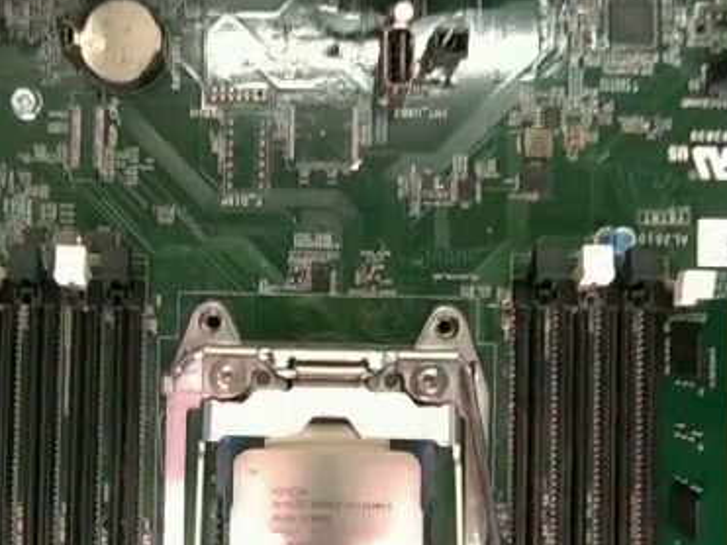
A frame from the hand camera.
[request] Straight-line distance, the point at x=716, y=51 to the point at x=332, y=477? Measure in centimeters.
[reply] 13.7 cm
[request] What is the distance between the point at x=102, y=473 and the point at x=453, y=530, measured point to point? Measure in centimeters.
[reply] 8.3 cm
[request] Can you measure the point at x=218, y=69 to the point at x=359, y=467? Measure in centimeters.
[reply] 10.0 cm
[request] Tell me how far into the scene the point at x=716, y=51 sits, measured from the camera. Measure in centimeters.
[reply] 19.7 cm
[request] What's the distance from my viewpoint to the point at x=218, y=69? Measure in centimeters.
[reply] 18.6 cm
